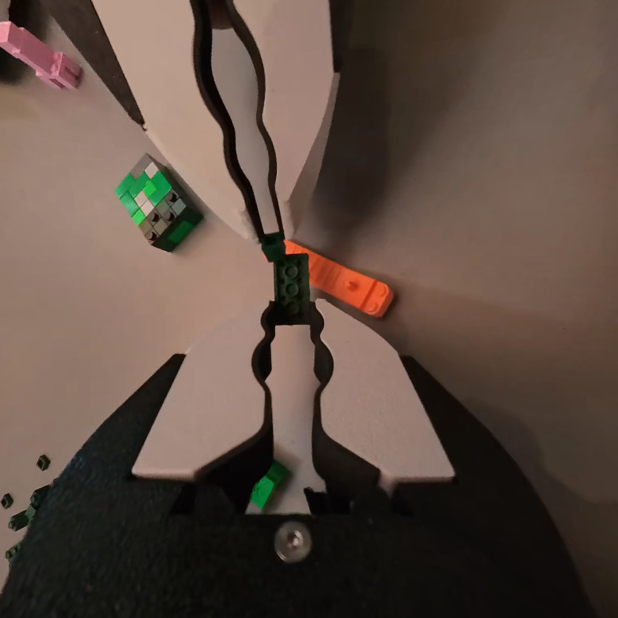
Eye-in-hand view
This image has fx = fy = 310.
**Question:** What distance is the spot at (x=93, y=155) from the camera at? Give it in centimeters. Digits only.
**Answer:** 22.1

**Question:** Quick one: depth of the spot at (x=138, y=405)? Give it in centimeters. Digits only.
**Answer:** 7.4

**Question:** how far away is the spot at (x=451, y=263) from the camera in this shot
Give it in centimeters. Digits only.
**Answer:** 15.2

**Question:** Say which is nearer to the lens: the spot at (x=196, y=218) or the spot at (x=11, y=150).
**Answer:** spot at (x=196, y=218)

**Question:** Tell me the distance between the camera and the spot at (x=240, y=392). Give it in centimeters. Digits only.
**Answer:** 8.0

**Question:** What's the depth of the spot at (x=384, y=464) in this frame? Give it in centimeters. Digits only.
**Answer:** 6.4

